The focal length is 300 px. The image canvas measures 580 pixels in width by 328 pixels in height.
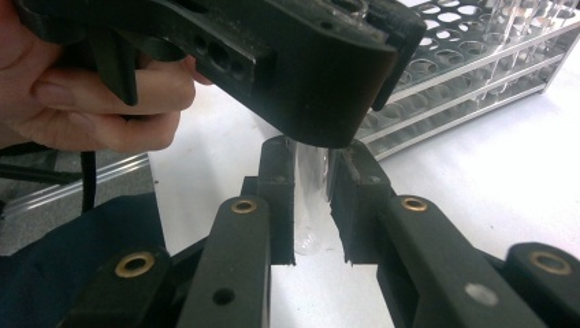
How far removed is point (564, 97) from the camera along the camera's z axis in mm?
279

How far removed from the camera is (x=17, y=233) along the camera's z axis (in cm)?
103.8

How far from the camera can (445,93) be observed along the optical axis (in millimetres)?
232

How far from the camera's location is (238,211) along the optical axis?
2.77 inches

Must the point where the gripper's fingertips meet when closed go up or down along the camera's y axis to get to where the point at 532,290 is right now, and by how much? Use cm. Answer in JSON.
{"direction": "down", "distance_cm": 1.6}

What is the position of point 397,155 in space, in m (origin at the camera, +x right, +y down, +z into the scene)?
(0.092, -0.007, 0.254)

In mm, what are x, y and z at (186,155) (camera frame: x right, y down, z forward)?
(-97, -8, 282)

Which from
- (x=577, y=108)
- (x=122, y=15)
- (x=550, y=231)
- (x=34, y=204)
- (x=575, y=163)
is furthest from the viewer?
(x=34, y=204)

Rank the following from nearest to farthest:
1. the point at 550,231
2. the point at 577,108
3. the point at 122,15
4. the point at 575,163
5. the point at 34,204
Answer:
1. the point at 122,15
2. the point at 550,231
3. the point at 575,163
4. the point at 577,108
5. the point at 34,204

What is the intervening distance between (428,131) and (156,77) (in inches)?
8.25

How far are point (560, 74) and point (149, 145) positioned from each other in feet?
1.272

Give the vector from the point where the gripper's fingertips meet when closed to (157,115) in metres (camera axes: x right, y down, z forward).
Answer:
(-0.075, -0.031, 0.037)

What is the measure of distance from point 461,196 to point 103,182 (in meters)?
1.287

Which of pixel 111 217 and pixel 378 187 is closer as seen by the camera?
pixel 378 187

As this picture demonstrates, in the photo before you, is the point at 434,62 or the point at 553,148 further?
the point at 553,148

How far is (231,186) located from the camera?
0.824 feet

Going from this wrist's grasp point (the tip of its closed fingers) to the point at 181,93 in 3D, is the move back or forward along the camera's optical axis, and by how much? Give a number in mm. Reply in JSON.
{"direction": "forward", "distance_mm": 25}

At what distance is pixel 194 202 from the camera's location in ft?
0.800

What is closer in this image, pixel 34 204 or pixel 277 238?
pixel 277 238

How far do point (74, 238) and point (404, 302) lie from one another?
32.0cm

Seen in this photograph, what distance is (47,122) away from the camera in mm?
145

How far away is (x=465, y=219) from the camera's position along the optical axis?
209mm

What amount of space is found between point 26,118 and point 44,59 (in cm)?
4.2

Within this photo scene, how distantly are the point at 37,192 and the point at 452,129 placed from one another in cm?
143.4

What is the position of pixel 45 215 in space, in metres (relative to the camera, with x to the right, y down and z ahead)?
(-0.892, 0.189, 1.079)

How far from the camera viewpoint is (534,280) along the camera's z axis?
0.174 ft

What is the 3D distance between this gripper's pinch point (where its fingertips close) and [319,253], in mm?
107
